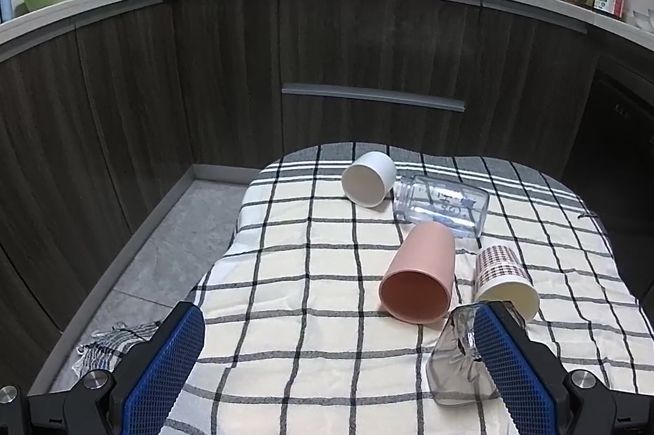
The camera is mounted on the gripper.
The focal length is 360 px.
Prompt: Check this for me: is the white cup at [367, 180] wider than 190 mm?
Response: nope

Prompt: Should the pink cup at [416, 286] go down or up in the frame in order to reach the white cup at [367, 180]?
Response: up

